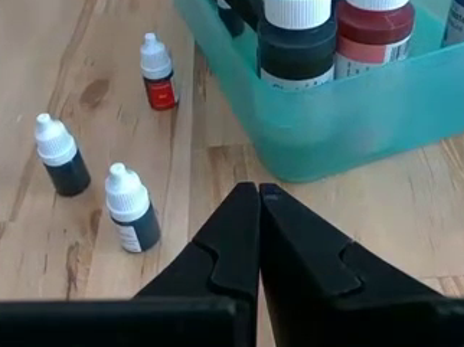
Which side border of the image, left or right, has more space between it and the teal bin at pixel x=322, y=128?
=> left
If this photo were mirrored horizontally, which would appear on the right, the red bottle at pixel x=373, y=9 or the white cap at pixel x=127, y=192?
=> the white cap
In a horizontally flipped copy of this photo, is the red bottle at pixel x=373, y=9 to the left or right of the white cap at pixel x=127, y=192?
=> left
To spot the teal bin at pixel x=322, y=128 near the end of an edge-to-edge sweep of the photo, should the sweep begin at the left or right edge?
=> left
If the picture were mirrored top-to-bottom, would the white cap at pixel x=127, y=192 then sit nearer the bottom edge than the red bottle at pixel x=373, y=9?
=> no
